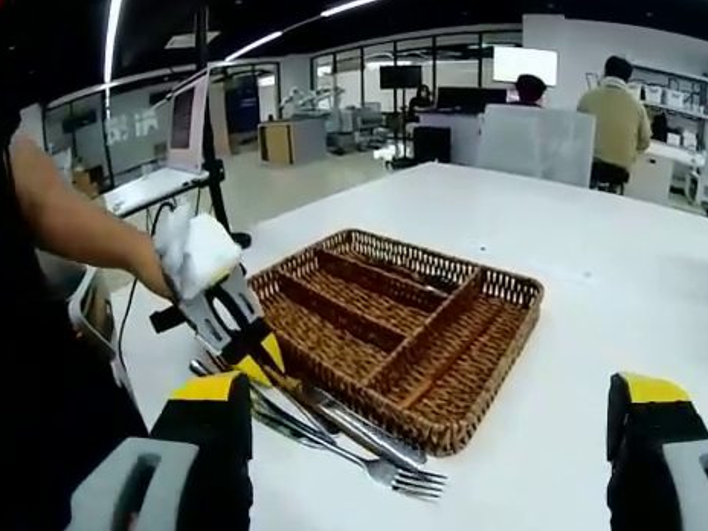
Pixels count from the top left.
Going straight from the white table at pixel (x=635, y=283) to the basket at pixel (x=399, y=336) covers 44.3 cm.
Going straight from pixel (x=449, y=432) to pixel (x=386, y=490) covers 7.7 cm.
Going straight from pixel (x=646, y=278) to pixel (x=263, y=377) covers 63.8 cm.
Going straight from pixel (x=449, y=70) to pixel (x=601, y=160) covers 385.2 cm.
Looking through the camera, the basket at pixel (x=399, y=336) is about 34.4 cm away.
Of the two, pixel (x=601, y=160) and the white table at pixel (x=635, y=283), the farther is pixel (x=601, y=160).
